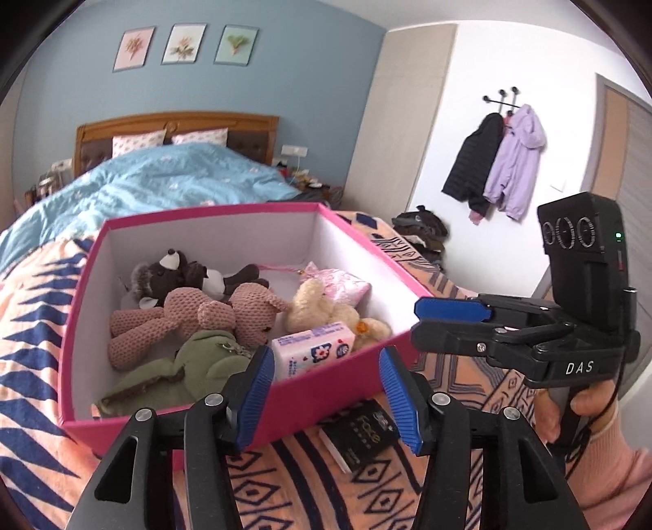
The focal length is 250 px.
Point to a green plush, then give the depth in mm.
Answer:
(196, 363), 156 mm

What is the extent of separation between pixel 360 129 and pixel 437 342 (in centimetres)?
252.0

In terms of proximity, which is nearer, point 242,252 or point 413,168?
point 242,252

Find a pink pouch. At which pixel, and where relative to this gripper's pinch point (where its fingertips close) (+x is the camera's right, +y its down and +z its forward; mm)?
(342, 285), offset (18, -37, 159)

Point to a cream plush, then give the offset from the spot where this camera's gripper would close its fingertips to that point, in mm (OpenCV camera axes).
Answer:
(318, 310), offset (-9, -12, 116)

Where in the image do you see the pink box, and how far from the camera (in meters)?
(212,212), 0.268 meters

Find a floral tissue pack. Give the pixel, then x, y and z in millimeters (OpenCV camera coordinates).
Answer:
(312, 353), at (-13, 54, 204)

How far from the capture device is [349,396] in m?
0.191

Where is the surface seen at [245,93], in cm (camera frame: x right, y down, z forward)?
(-65.6, -155.6, 148.5)

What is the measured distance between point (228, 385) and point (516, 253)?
5.184 feet

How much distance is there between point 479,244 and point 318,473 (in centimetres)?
160.6

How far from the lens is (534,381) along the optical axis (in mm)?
81

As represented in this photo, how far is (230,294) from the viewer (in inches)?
10.98

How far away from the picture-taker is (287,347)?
19.7cm

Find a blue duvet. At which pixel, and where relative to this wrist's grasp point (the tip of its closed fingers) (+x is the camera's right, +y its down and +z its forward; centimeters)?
(163, 179), offset (-83.6, -58.3, 86.2)

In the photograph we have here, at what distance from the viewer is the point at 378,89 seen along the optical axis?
1776mm

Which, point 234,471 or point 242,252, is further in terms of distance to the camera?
point 242,252

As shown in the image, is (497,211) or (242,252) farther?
(497,211)

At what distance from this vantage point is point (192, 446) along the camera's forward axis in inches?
2.04

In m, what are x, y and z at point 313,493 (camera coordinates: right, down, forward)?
(-0.011, 0.161, 0.148)

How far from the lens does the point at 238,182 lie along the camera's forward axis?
116.1 centimetres

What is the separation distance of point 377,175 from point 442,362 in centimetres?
206.5

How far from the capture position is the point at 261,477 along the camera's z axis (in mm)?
149
